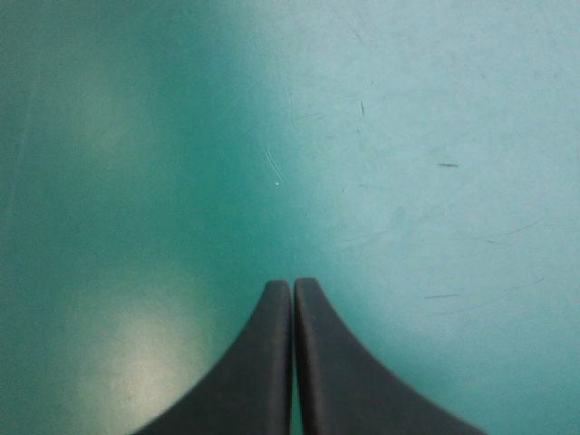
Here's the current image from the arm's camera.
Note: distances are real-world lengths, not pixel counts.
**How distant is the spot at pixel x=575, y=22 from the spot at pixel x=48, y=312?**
31.7 cm

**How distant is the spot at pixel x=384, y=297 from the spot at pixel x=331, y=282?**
2.7 cm

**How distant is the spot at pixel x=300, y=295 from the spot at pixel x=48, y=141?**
20.9 cm

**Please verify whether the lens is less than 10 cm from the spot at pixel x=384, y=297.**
no

